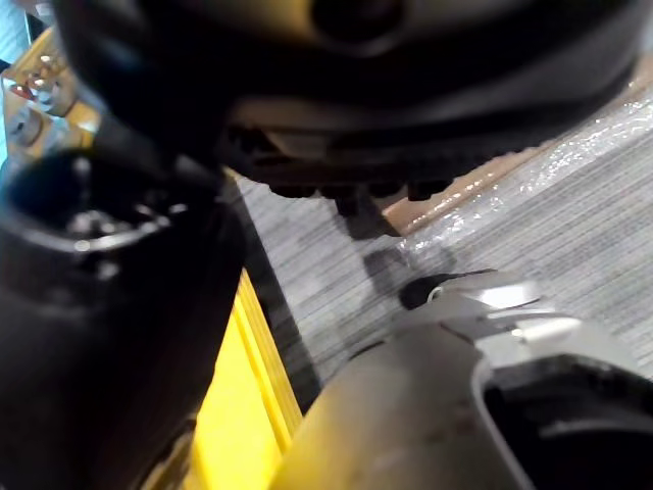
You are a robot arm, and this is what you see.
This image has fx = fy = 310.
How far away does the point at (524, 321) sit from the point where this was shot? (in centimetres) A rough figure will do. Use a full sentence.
The point at (524, 321) has a depth from the camera of 15 centimetres.
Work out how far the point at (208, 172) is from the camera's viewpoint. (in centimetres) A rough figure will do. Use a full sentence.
The point at (208, 172) appears at a camera distance of 6 centimetres.
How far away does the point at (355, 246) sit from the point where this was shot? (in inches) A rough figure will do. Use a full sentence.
The point at (355, 246) is at a depth of 28 inches.
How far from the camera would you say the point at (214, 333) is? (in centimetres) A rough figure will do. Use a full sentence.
Along the camera's viewing axis, the point at (214, 333) is 6 centimetres out.
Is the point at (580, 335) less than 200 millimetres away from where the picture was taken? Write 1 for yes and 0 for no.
1
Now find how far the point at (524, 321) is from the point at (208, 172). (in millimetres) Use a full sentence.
distance from the point at (208, 172) to the point at (524, 321) is roughly 156 millimetres
